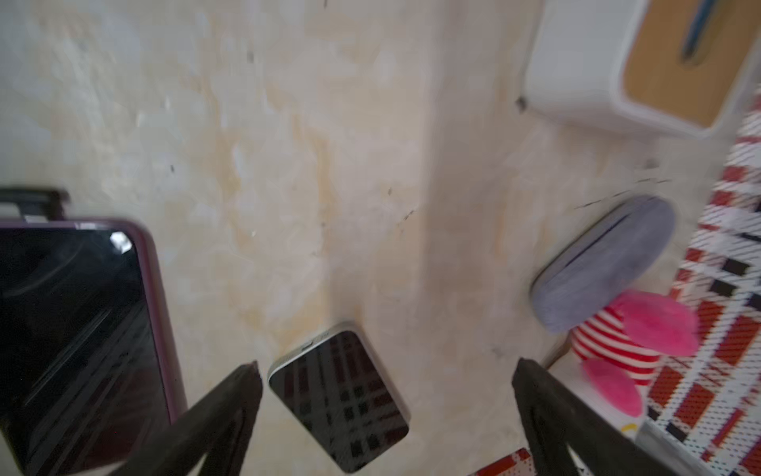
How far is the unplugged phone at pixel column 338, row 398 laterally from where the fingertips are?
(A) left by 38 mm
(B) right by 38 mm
A
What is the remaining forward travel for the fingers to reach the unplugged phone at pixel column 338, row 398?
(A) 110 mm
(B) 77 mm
B
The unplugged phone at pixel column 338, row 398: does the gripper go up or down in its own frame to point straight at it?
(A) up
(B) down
B
